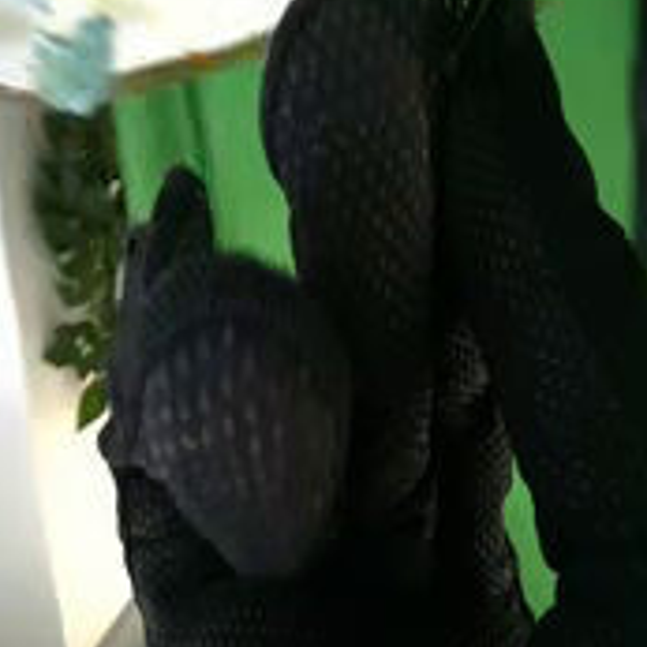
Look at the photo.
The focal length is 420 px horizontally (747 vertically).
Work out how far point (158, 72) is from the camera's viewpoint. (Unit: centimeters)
About 36 centimeters
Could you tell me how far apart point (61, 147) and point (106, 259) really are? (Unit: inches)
About 18 inches
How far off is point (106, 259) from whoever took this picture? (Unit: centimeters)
About 279 centimeters
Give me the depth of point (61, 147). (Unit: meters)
About 2.68 meters
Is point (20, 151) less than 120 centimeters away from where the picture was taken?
No
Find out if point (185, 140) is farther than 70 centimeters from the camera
Yes
